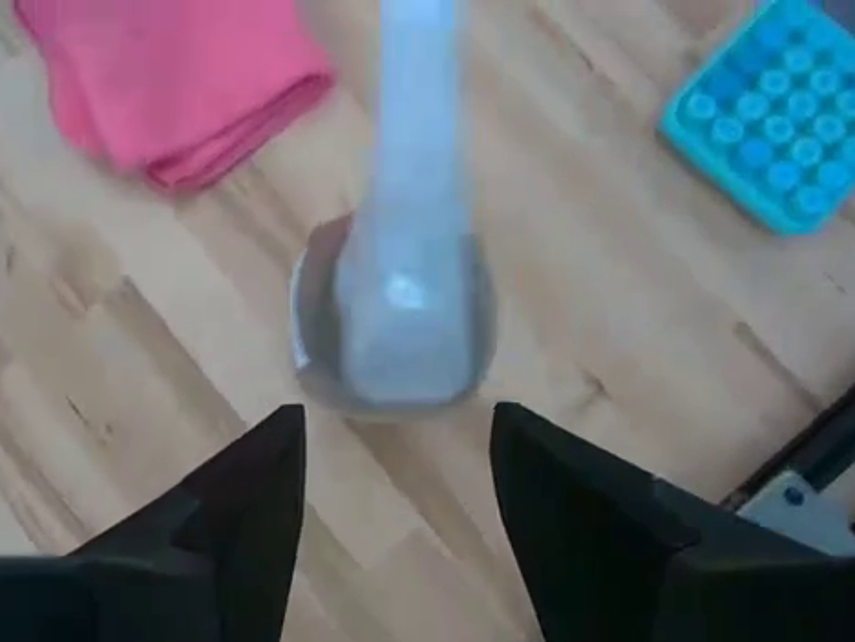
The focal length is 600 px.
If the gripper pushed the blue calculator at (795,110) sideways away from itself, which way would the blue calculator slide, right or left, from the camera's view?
right
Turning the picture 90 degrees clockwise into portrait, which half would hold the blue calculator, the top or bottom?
bottom
